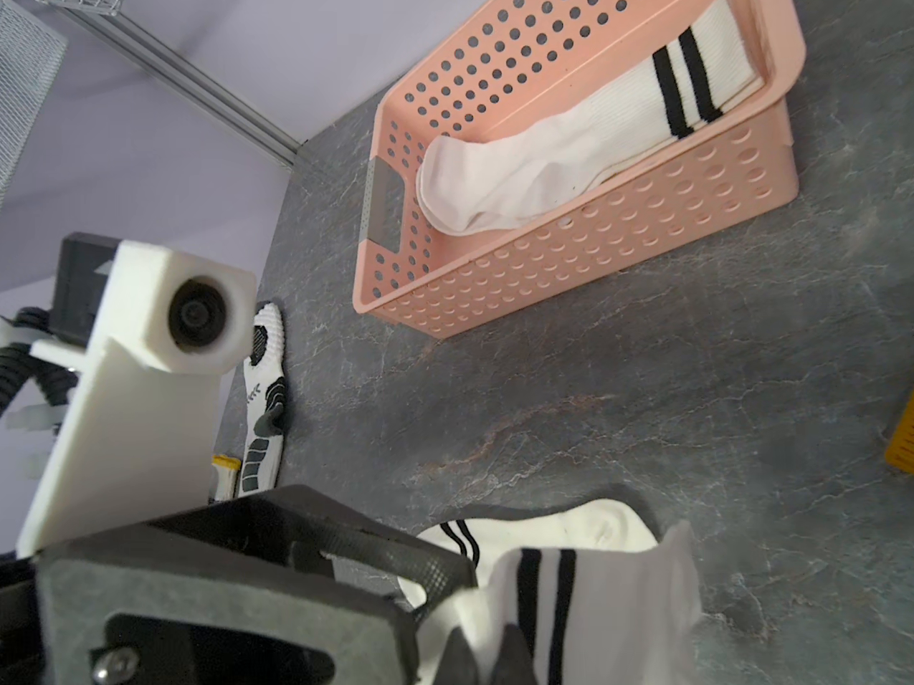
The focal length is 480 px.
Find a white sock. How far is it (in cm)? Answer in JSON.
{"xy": [486, 187], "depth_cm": 41.2}
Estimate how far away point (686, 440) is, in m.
0.26
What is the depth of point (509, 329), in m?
0.37
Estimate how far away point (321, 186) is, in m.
0.67
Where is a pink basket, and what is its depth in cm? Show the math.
Position in the image: (439, 282)
Edges: (365, 200), (799, 29)
Apparent span = √((799 − 365)² + (200 − 29)²) = 466 px
True span ≈ 29.8 cm
Depth = focal length × true span / apparent span = 480 × 29.8 / 466 = 30.7 cm
